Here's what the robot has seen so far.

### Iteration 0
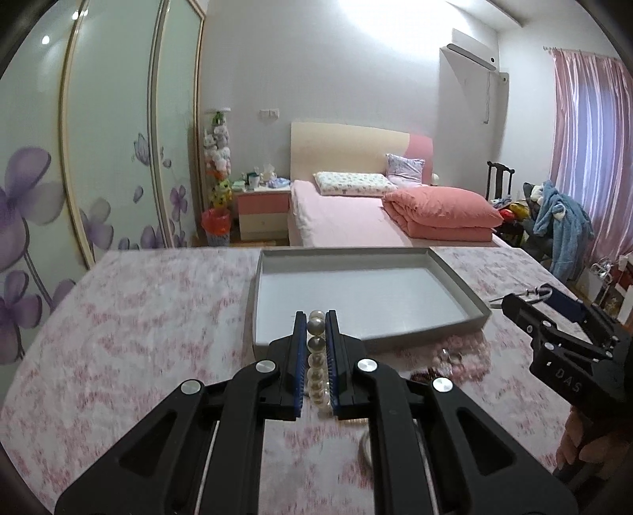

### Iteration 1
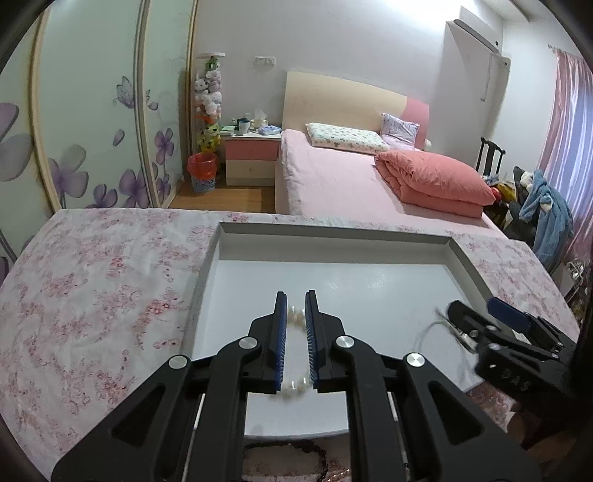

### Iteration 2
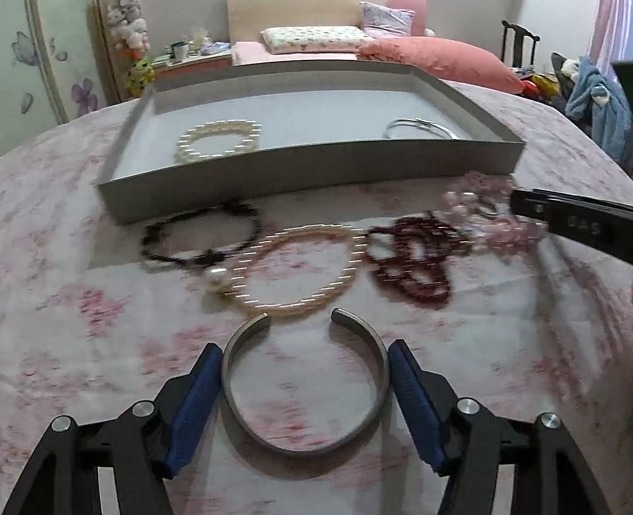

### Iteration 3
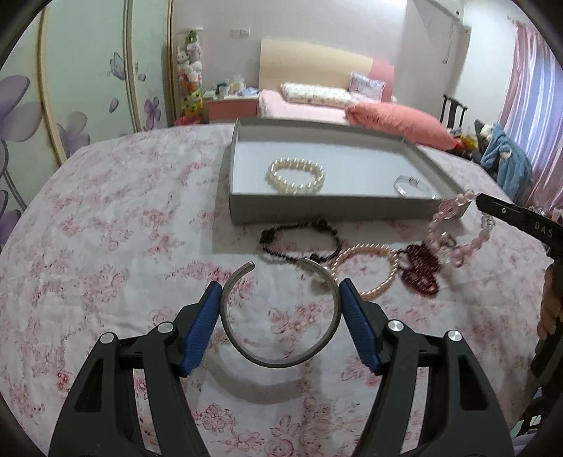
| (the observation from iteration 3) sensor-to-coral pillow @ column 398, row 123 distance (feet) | 3 |
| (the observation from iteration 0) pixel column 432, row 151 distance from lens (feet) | 7 |
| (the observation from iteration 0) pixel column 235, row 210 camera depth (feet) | 7 |
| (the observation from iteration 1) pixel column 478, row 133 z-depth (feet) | 6 |
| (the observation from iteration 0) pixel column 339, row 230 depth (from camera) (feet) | 4 |
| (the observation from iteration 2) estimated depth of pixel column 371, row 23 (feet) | 5 |
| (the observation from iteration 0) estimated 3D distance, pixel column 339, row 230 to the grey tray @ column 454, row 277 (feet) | 3 |
